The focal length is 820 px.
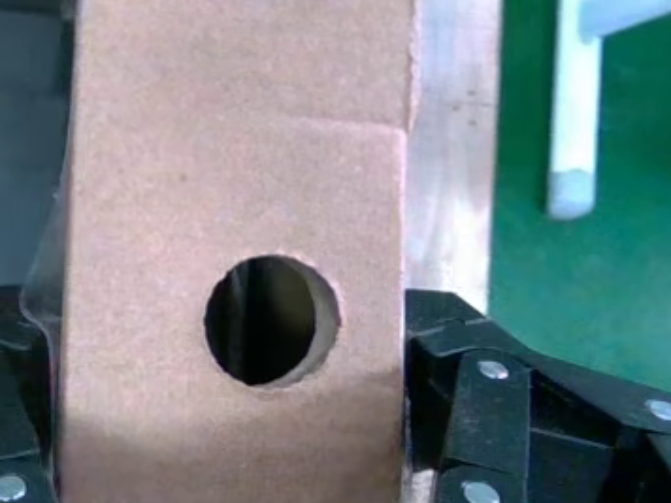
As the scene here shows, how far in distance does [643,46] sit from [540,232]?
23.9cm

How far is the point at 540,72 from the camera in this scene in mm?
941

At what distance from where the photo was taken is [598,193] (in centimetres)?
97.9

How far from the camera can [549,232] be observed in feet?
3.136

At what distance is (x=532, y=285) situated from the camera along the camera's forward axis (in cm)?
95.7

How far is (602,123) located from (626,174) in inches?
2.52

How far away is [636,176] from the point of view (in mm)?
987

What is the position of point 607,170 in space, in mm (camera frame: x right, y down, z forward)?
(292, -90, 980)

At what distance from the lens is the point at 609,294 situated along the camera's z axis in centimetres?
98.3

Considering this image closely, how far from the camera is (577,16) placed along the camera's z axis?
95.0cm

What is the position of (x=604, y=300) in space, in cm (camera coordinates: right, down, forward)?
(28.8, 5.4, 98.2)

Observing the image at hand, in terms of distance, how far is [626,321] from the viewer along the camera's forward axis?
3.255 feet

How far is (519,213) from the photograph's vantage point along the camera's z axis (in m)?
0.944

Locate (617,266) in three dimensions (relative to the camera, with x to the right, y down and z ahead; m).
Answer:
(0.302, 0.016, 0.984)
